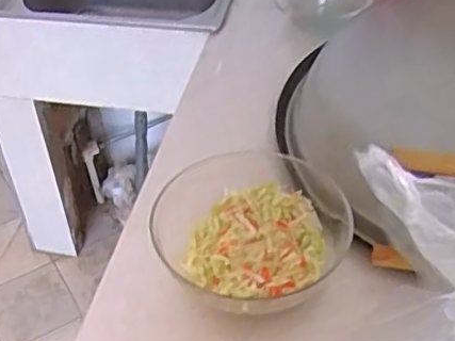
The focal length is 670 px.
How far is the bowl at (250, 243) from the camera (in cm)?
78.9
